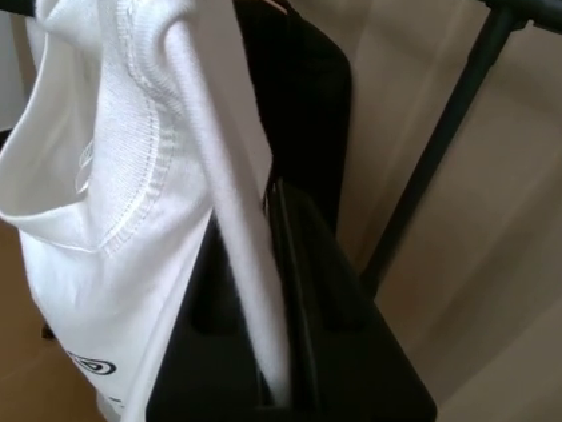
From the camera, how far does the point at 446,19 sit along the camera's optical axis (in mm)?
641

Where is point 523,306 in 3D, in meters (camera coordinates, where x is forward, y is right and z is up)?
(0.723, 0.384, -0.152)

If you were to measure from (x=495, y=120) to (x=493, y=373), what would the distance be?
0.467m

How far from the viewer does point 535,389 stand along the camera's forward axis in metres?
0.768

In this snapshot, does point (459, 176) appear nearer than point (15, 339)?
Yes

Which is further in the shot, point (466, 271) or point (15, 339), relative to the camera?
point (15, 339)

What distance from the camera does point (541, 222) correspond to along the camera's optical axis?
653 mm

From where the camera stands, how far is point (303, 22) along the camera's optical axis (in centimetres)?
61.3

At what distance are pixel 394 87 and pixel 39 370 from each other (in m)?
1.173

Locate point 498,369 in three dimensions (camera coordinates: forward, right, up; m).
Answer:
(0.803, 0.385, -0.283)

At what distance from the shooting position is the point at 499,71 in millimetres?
596

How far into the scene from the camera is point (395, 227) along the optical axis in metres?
0.513

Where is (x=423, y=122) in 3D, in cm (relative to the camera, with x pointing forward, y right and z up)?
(72.6, 22.9, 14.4)

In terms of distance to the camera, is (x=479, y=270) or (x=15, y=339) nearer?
(x=479, y=270)

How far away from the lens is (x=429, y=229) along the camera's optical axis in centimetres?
77.4

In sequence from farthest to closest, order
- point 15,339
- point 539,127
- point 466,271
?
point 15,339
point 466,271
point 539,127

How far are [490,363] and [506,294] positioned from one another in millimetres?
158

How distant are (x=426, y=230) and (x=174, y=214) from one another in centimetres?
69.2

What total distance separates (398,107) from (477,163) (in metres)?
0.164

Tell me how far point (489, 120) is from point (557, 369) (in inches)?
16.51

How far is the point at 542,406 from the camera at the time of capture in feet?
2.531

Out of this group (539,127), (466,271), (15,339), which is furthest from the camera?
(15,339)

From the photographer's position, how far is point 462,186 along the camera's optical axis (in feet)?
2.278
